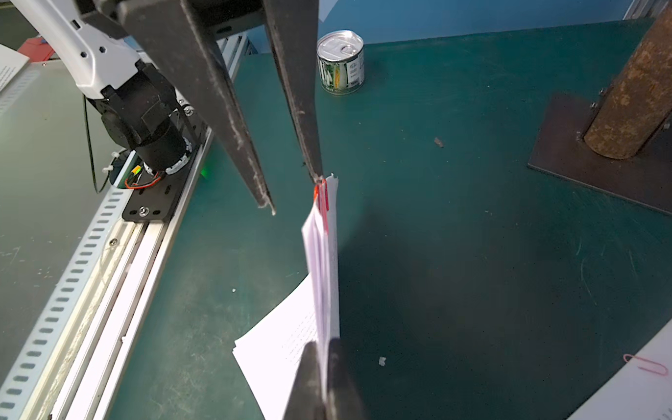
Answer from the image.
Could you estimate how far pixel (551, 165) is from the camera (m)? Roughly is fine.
Roughly 0.43 m.
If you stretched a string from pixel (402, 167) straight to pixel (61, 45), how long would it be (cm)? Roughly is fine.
Straight line: 41 cm.
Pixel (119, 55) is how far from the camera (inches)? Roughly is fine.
Estimated at 13 in.
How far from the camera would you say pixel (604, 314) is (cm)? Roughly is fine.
That's 34 cm.
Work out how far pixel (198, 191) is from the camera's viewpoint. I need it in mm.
That's 473 mm.
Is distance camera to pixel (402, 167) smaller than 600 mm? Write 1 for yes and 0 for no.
1
